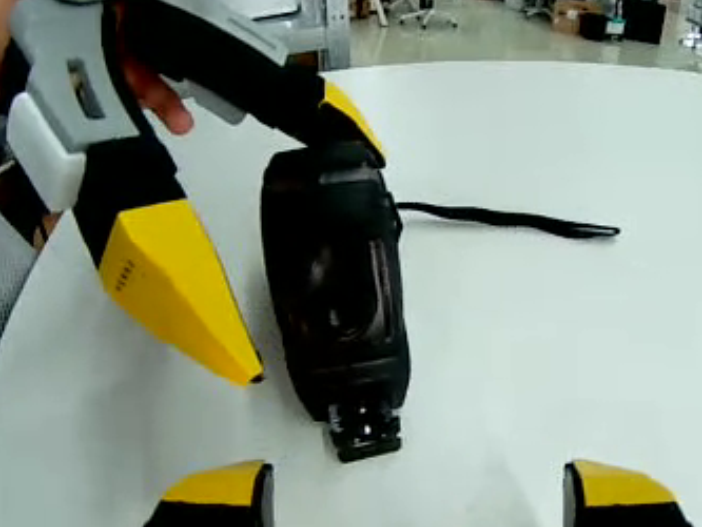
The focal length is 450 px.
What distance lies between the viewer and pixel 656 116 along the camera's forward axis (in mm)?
366

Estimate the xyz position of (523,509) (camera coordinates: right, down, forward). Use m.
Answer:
(0.056, 0.085, 0.128)

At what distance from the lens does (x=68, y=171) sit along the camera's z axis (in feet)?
0.27

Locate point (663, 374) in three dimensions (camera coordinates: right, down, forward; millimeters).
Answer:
(135, 50, 157)

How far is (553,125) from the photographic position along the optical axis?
0.34 meters

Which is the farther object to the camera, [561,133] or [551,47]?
[551,47]

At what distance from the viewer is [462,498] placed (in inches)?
5.31

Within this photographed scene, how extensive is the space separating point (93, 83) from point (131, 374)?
0.14 m

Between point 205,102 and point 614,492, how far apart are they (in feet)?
0.67

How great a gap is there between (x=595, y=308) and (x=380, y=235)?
5.01 inches

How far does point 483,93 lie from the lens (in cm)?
40.2

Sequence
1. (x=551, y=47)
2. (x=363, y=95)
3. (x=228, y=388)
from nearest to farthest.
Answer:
(x=228, y=388)
(x=363, y=95)
(x=551, y=47)

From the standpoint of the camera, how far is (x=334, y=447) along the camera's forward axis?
0.15 metres

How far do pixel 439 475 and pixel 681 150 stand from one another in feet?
1.18

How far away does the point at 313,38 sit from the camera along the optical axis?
0.87 meters

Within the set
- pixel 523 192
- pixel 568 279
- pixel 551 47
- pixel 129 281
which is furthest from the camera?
pixel 551 47

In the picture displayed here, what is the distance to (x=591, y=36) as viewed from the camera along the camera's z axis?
3.66m

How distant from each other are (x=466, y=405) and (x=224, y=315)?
0.11 m

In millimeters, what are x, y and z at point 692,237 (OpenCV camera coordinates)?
(214, -16, 222)

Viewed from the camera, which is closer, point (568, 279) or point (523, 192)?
point (568, 279)

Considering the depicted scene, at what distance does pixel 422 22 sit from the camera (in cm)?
385.6

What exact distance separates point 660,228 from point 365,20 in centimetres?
454.3
